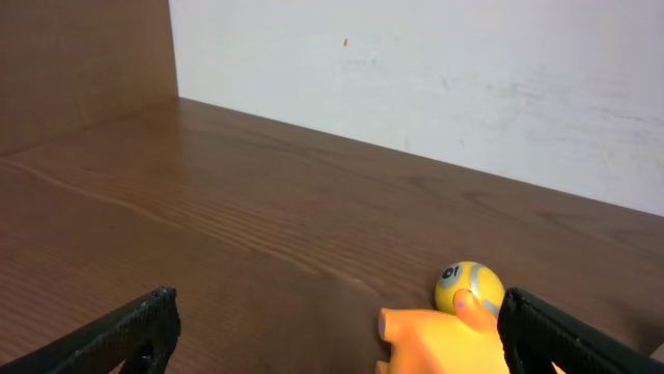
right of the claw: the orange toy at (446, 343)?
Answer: Yes
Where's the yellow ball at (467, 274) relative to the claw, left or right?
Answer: right
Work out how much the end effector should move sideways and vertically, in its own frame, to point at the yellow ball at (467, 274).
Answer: Right 11.2 cm, then down 11.7 cm
